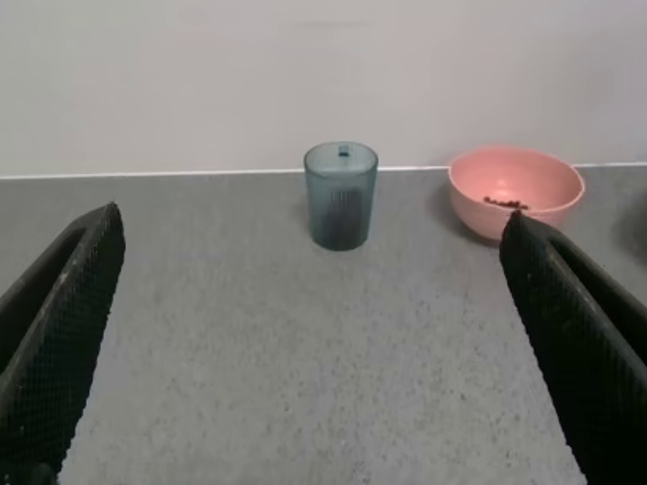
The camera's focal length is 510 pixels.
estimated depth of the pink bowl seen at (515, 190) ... 673 mm
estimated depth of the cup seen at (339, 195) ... 577 mm
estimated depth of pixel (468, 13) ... 659 mm
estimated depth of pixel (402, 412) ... 450 mm
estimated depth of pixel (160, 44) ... 674 mm
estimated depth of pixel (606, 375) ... 89 mm
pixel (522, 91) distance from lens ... 715 mm
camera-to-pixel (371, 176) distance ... 577 mm
